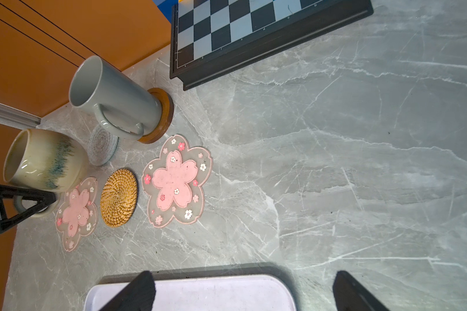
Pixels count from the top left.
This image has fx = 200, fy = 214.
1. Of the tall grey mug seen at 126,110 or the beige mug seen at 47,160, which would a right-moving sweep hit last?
The tall grey mug.
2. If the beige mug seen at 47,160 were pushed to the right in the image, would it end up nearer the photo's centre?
Yes.
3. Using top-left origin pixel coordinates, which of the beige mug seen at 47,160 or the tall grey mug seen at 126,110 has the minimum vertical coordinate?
The tall grey mug.
